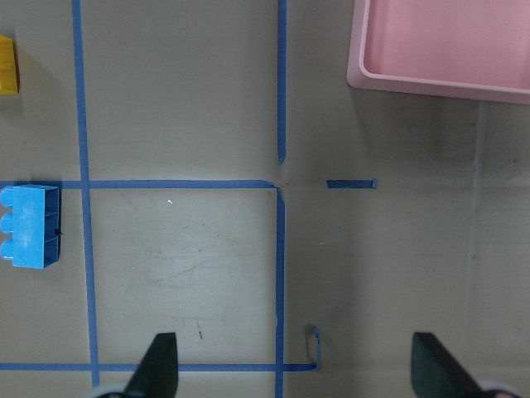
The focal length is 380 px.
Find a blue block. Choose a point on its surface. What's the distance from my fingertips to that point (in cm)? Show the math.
Where the fingertips would meet: at (296, 338), depth ~ 16.0 cm
Blue block: at (31, 226), depth ~ 44.6 cm
Ahead = object depth - fingertip depth = 44.6 - 16.0 = 28.6 cm
Right of the fingertips ~ -28.7 cm
Down from the fingertips ~ -2.7 cm
Straight-line distance = sqrt(ahead**2 + right**2 + down**2) = sqrt(28.6**2 + (-28.7)**2 + (-2.7)**2) = 40.6 cm
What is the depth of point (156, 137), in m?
0.465
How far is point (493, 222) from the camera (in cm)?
47.8
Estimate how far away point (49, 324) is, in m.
0.493
